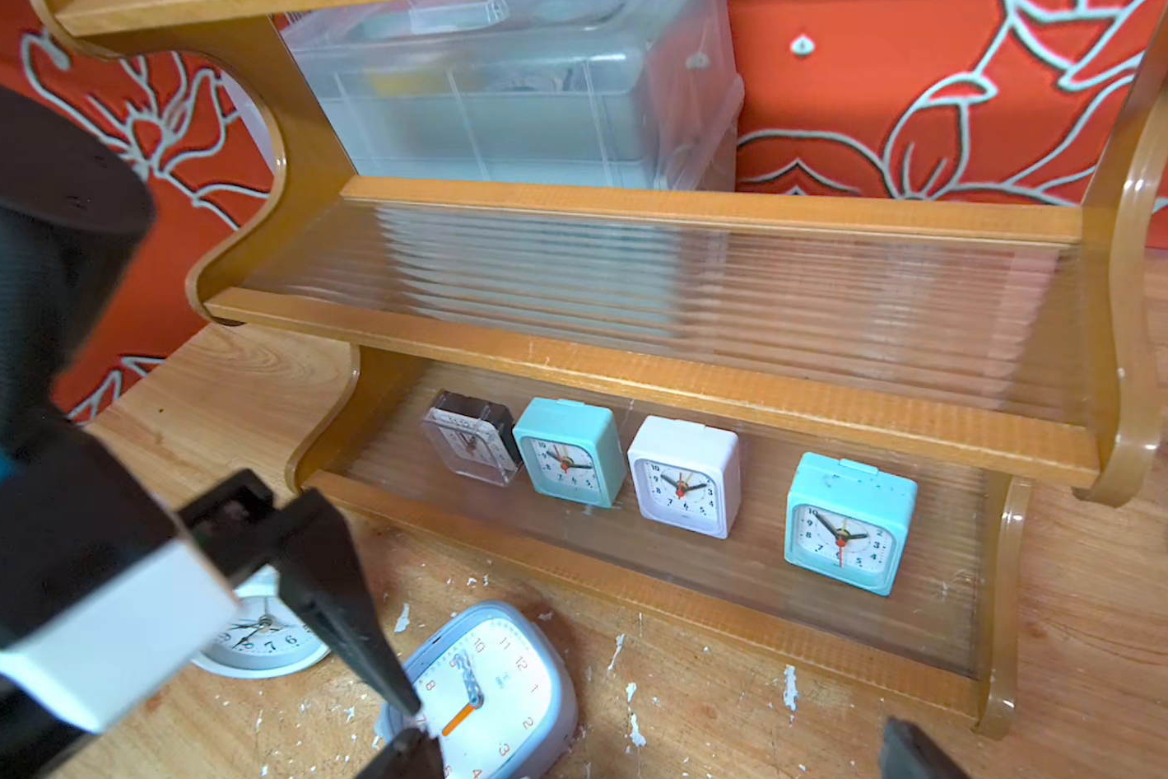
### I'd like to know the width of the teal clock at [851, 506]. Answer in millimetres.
59 millimetres

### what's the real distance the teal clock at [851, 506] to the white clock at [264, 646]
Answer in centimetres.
36.3 centimetres

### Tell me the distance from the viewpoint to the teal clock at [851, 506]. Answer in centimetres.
28.1 centimetres

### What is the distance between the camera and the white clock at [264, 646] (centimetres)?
34.7 centimetres

